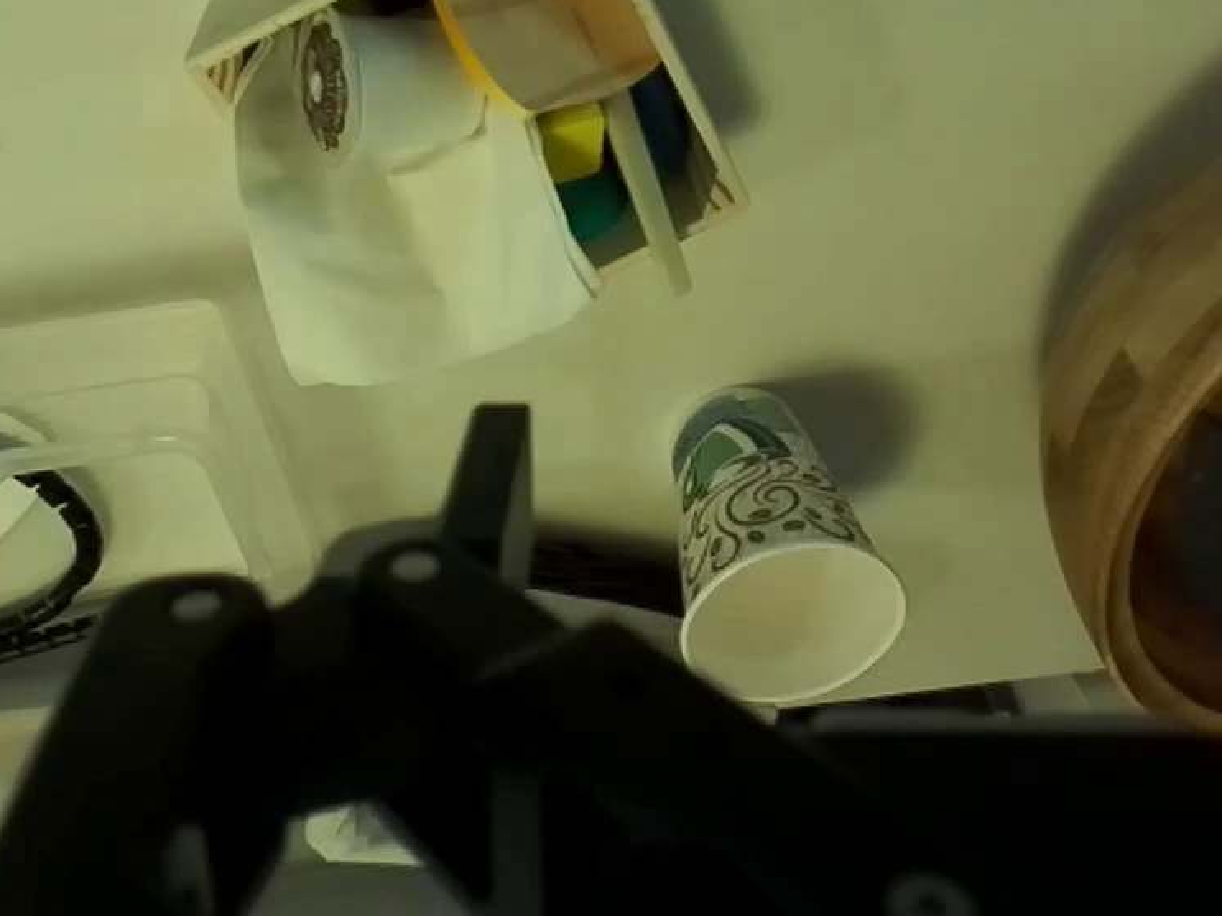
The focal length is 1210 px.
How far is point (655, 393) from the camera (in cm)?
53.5
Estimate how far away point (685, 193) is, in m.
0.42
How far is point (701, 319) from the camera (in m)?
0.51
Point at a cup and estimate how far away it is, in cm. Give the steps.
Location: (795, 606)
Edge pixels: (676, 439), (836, 688)
Size in pixels = √((836 − 676)² + (688 − 439)²) = 296 px
Real size ≈ 12.2 cm
Distance = focal length × real size / size in pixels = 1210 × 12.2 / 296 = 49.9 cm
